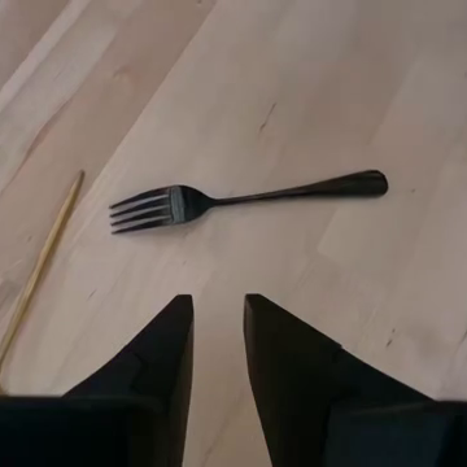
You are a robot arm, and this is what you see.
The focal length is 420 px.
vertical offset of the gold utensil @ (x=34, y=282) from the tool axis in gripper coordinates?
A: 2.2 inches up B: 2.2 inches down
B
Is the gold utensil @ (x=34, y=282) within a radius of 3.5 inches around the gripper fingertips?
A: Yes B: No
B
